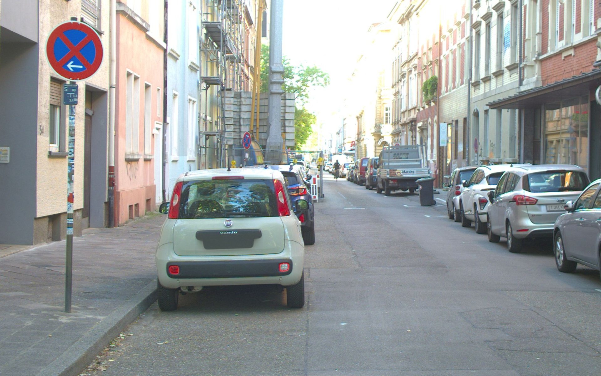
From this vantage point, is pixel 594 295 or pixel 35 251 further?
pixel 35 251

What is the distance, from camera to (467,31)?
55.4 meters

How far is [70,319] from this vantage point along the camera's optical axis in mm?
10142

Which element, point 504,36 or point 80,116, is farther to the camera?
point 504,36

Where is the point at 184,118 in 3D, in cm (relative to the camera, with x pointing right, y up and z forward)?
(-379, 216, 3555)

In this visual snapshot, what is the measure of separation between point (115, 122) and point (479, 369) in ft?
52.4

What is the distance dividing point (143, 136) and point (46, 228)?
8.75m

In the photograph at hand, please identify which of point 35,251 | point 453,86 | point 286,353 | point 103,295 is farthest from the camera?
point 453,86

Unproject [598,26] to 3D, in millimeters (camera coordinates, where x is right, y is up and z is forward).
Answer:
(8388, 4370, 30022)

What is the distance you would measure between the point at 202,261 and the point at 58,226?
7.98 metres

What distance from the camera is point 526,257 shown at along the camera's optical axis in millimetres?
18851

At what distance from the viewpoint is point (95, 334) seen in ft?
31.3

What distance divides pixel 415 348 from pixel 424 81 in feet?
225

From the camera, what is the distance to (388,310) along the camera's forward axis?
1163cm

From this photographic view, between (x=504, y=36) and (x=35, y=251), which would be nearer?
(x=35, y=251)

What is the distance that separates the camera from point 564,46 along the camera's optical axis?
34024mm

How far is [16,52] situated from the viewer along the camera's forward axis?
17119mm

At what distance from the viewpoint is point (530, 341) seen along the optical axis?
9572 millimetres

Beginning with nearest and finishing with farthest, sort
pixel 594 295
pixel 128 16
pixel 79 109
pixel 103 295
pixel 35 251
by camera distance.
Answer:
pixel 103 295 → pixel 594 295 → pixel 35 251 → pixel 79 109 → pixel 128 16

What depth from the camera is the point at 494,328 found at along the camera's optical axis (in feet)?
34.0

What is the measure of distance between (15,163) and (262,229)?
7.21 metres

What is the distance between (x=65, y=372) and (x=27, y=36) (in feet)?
30.4

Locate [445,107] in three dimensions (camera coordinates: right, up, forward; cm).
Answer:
(873, 453, 6347)
